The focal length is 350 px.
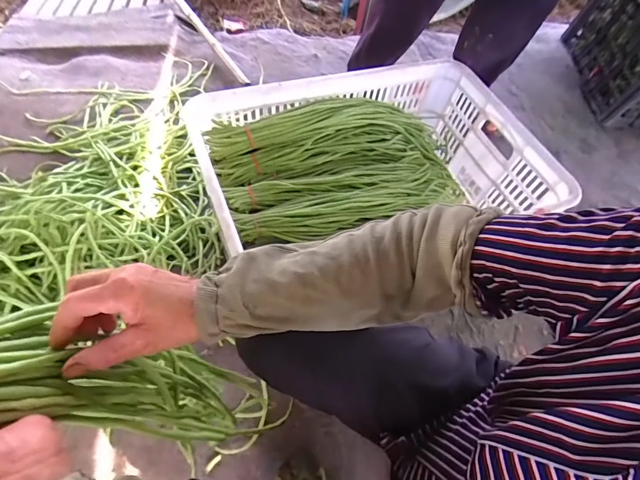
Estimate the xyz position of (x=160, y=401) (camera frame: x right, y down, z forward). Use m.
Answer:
(-0.149, 0.151, 0.327)

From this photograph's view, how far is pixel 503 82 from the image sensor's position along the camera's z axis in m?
1.241

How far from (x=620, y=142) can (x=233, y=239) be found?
4.474 feet

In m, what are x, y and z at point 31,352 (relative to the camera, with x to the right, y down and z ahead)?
(-0.213, 0.083, 0.259)

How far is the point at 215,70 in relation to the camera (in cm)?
121.9

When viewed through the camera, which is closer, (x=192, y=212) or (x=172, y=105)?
(x=192, y=212)

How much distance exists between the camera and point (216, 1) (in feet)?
6.220

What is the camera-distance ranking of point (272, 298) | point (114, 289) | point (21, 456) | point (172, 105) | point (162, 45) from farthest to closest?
point (162, 45) → point (172, 105) → point (272, 298) → point (114, 289) → point (21, 456)

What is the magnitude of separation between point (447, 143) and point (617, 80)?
83.7 cm

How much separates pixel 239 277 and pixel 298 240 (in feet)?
1.140

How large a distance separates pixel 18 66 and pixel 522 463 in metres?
1.564

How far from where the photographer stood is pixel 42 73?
110.8cm

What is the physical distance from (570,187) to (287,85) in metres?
0.555

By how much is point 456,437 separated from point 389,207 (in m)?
0.404

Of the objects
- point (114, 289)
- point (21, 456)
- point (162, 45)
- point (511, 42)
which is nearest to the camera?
point (21, 456)

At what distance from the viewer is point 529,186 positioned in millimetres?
705

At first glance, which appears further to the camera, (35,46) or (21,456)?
(35,46)

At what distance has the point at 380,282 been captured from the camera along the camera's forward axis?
336 millimetres

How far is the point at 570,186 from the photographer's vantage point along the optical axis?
0.625 metres

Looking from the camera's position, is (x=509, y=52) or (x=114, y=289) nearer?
(x=114, y=289)

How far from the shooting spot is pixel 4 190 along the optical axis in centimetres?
80.8

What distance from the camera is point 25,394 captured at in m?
0.239

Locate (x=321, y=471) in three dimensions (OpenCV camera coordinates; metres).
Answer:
(0.003, 0.405, 0.614)
